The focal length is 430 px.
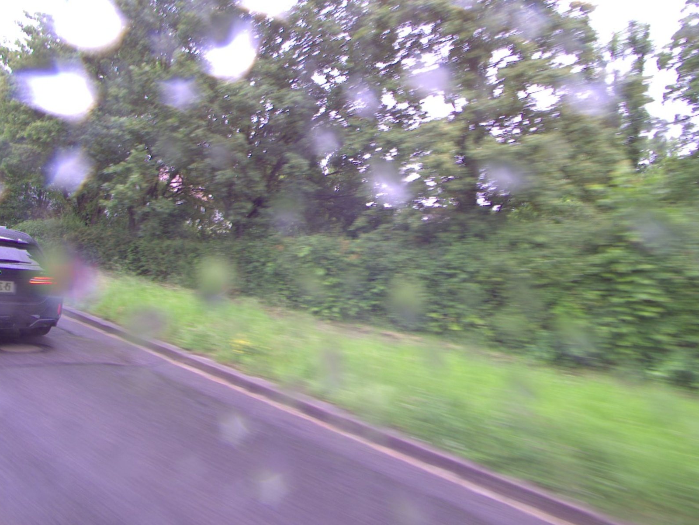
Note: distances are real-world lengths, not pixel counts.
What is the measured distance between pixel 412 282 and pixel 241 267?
231 inches

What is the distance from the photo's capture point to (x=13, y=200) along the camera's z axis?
2961 cm

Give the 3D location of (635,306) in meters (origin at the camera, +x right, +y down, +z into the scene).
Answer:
(5.05, 0.75, 7.46)

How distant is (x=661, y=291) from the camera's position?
738 cm

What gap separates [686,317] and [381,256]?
6.18 meters

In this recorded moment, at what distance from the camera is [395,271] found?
10.5m

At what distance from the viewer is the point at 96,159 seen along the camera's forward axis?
47.3 ft

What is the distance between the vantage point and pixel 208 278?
14.4 meters

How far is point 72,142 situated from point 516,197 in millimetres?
16276

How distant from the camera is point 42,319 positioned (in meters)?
5.54

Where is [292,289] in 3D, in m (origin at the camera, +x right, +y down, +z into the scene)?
(-1.61, 0.73, 12.13)

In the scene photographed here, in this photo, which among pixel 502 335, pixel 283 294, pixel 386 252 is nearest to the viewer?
pixel 502 335

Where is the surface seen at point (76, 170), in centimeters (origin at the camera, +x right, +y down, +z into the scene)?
(-898, -289, 1450)

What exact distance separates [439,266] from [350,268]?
241 centimetres

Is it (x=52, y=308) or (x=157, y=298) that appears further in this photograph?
(x=157, y=298)

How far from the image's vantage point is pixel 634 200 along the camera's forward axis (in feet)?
26.0

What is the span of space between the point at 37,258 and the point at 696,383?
32.8 feet

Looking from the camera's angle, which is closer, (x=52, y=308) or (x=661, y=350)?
(x=52, y=308)

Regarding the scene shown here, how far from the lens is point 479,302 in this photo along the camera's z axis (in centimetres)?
923

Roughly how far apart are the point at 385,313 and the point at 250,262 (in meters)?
4.73

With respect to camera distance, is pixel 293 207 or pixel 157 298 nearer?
pixel 157 298

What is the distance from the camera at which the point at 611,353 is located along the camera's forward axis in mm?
7720

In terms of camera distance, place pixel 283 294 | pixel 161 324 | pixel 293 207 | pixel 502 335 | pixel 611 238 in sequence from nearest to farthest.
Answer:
pixel 161 324 < pixel 611 238 < pixel 502 335 < pixel 283 294 < pixel 293 207
